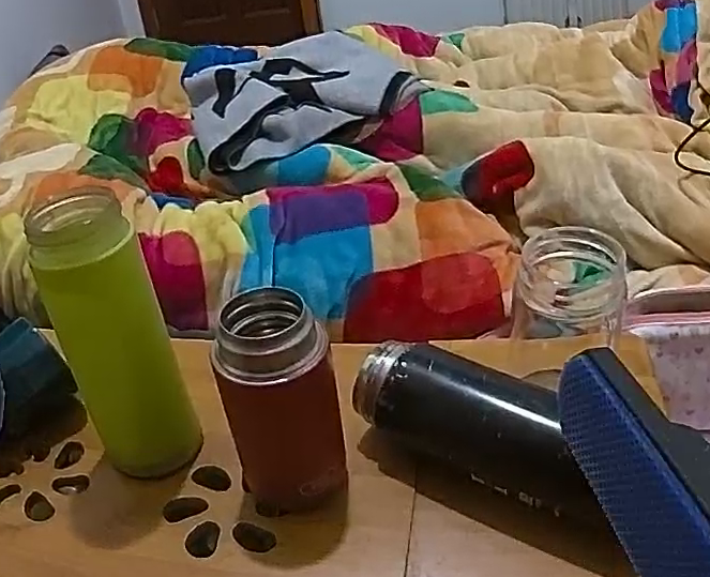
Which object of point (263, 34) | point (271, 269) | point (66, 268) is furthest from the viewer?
point (263, 34)

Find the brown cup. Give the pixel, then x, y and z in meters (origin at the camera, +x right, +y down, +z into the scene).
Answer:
[278, 403], at (-0.036, 0.057, 0.322)

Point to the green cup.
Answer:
[110,336]

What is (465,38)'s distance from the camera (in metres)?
1.250

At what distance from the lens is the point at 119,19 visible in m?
2.755

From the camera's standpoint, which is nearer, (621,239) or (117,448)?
(117,448)

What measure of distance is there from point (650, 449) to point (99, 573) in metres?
0.342

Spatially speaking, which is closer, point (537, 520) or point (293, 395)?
point (293, 395)

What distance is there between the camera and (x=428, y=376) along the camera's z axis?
372 mm

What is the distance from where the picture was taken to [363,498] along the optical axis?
38.1 cm

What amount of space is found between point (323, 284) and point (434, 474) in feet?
1.031

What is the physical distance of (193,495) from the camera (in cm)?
39.0

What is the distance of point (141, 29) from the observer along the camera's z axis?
9.311ft

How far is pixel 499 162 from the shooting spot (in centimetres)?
75.8

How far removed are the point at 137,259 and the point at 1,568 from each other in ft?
0.703

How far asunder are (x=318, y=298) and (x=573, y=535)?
0.389 metres

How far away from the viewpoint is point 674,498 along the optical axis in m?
0.083

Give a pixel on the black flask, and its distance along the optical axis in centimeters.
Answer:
(478,428), 34.7 centimeters

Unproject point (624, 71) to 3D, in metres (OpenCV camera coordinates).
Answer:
(0.455, -0.337, 0.989)

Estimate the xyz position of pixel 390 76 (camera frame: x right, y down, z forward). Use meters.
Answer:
(0.056, -0.309, 0.942)
